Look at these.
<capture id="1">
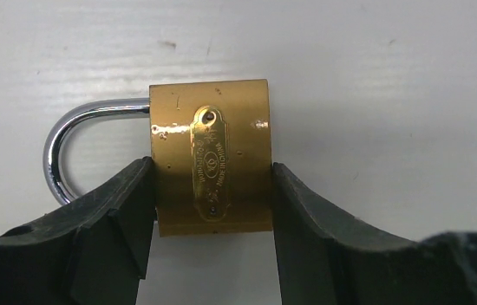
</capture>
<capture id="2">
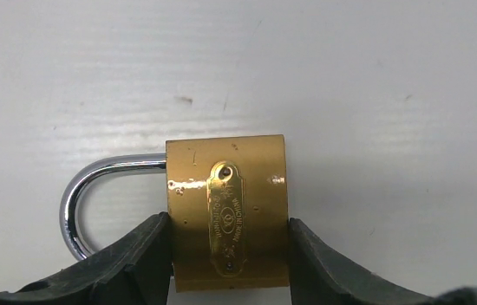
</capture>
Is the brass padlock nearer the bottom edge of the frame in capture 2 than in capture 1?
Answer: yes
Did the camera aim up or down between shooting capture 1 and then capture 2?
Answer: up
